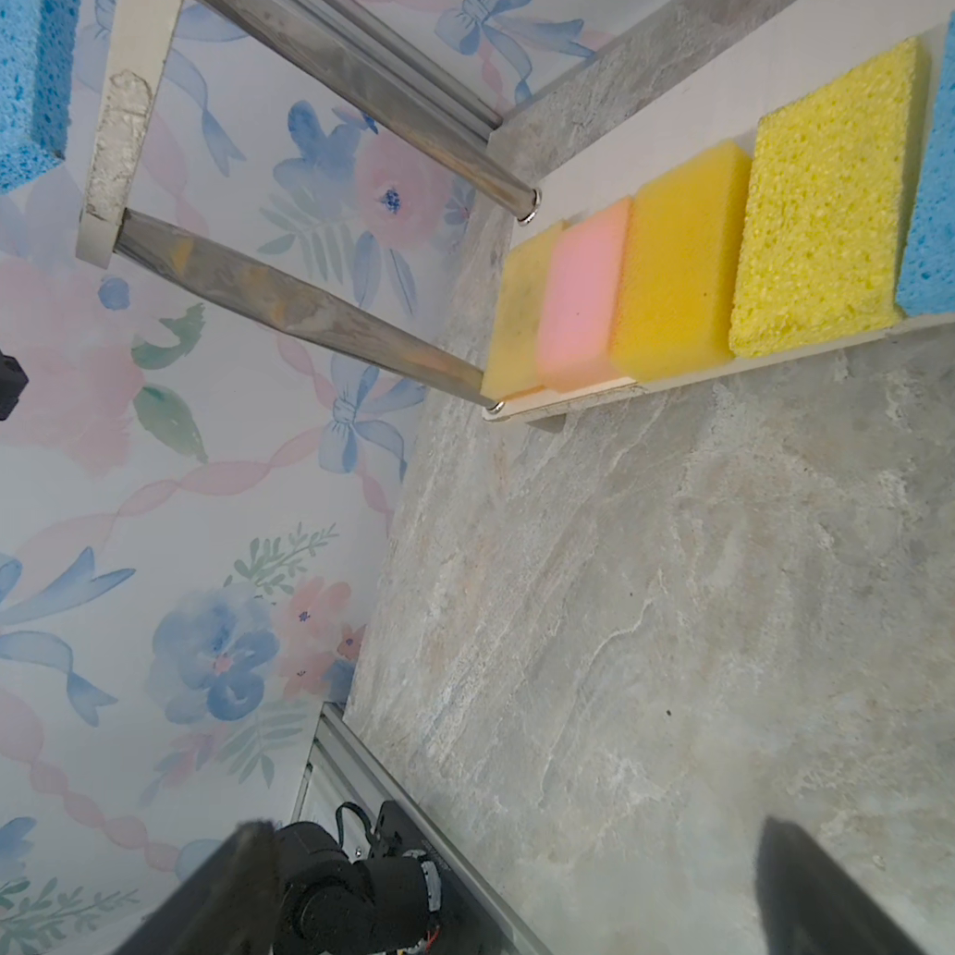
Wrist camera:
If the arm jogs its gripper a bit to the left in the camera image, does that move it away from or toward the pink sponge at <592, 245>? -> away from
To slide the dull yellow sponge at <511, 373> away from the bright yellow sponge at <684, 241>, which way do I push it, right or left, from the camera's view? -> left
